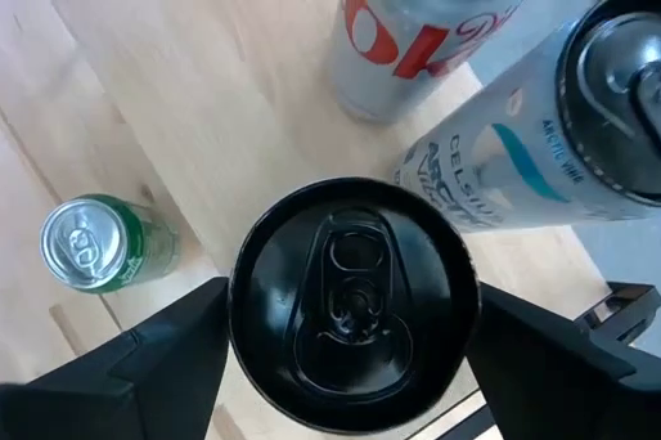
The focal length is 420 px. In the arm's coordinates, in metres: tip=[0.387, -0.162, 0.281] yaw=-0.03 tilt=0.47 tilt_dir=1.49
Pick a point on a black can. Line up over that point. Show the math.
Black can: pixel (347, 302)
Spot straight below the gripper: (353, 298)
Error right in the image ≈ -0.004 m
Error up in the image ≈ 0.000 m
Image right, in the arm's axes = (cos(yaw), sin(yaw)) = (cos(-0.03), sin(-0.03)) = (1.000, -0.030)
Image up, in the arm's axes = (-sin(yaw), cos(yaw)) = (0.030, 1.000)
Move = error right * image right + error up * image up = -0.004 * (1.000, -0.030) + 0.000 * (0.030, 1.000) = (-0.004, 0.000) m
Goal = tip + move = (0.387, -0.162) + (-0.004, 0.000) = (0.383, -0.162) m
Distance to move = sqrt((-0.004)^2 + 0.000^2) = 0.004 m
Already lined up (within 0.02 m)? 0.004 < 0.02, so yes
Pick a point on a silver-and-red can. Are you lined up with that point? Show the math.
Silver-and-red can: pixel (412, 52)
Spot straight below the gripper: (353, 298)
Error right in the image ≈ 0.028 m
Error up in the image ≈ 0.091 m
Image right, in the arm's axes = (cos(yaw), sin(yaw)) = (cos(-0.03), sin(-0.03)) = (1.000, -0.030)
Image up, in the arm's axes = (-sin(yaw), cos(yaw)) = (0.030, 1.000)
Move = error right * image right + error up * image up = 0.028 * (1.000, -0.030) + 0.091 * (0.030, 1.000) = (0.031, 0.090) m
Goal = tip + move = (0.387, -0.162) + (0.031, 0.090) = (0.418, -0.072) m
Distance to move = sqrt(0.031^2 + 0.090^2) = 0.095 m
Lined up (within 0.02 m)? 0.095 >= 0.02, so no
